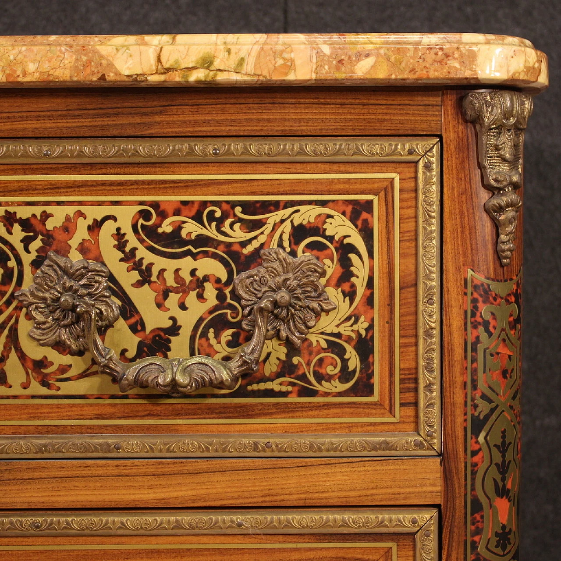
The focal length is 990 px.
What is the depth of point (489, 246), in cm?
53.7
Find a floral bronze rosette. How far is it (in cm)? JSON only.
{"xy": [65, 300], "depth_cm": 52.9}
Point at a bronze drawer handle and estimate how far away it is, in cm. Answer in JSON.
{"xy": [94, 308], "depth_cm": 53.1}
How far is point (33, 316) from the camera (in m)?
0.538
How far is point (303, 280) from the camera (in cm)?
53.6
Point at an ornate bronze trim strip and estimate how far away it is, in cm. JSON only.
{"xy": [430, 296], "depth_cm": 53.8}
